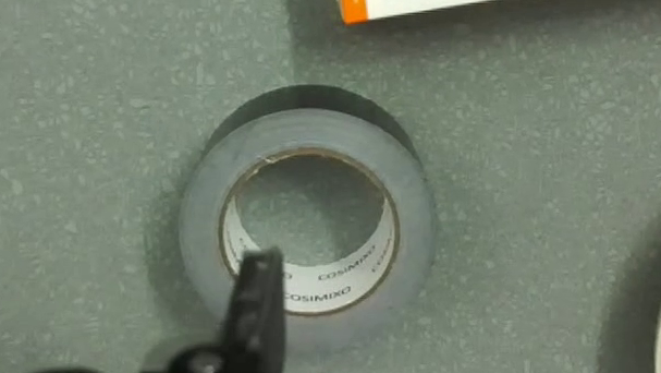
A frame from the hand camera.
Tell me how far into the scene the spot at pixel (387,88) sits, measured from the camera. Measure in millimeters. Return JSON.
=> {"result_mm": 392}
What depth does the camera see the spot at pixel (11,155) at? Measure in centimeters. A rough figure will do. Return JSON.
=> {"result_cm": 40}
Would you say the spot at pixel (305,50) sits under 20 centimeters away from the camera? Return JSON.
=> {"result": false}
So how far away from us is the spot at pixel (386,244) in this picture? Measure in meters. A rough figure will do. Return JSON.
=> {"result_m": 0.39}
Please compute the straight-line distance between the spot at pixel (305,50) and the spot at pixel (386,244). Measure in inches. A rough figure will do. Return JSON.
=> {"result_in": 4}
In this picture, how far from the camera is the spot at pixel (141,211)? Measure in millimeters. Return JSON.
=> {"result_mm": 411}
